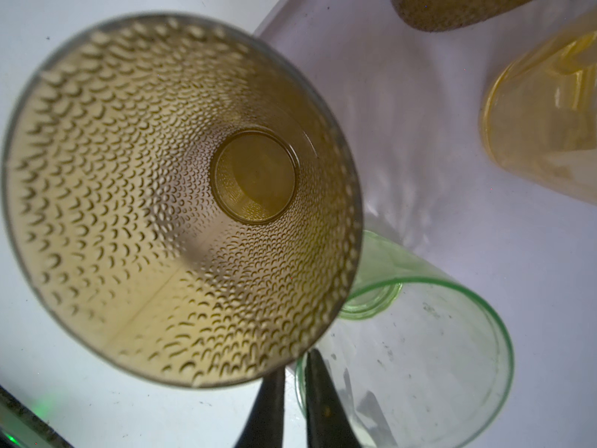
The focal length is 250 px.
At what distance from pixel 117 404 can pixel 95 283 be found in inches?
7.50

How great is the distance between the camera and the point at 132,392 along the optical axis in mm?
192

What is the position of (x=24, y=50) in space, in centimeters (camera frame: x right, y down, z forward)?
(-14.8, -8.8, 13.1)

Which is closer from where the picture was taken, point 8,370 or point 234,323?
point 234,323

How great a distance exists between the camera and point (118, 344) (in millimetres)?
64

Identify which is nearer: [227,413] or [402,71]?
[402,71]

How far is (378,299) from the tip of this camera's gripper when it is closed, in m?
0.084

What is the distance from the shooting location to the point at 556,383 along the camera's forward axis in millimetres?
184

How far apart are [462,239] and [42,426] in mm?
369

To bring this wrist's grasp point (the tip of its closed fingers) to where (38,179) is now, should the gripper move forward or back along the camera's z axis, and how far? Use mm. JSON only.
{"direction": "back", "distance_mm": 39}

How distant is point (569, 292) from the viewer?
0.165 m

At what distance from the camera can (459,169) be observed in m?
0.145

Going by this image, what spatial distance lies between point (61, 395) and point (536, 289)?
347 millimetres

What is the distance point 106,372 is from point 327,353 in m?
0.172

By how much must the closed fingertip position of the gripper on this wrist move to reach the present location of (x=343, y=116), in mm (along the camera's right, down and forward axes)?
(27, -104, 42)

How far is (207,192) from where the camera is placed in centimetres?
13.5

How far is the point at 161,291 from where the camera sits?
0.275 ft

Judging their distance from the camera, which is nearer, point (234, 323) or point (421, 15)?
point (234, 323)

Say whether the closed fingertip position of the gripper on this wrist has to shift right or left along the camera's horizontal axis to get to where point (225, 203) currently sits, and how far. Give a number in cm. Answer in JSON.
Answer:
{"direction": "left", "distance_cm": 4.0}

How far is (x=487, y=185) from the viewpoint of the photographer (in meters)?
0.147

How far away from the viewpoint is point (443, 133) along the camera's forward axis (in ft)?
0.459

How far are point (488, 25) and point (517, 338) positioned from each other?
0.180m

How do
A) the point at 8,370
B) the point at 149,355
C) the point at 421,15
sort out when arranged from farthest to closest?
the point at 8,370 → the point at 421,15 → the point at 149,355

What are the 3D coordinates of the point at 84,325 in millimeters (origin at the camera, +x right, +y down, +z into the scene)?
(-53, 23, 62)

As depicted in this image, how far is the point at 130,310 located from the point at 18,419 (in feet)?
0.884

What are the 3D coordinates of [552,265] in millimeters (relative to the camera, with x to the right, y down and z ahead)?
(158, 24, 160)

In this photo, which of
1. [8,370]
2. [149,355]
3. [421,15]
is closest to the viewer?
[149,355]
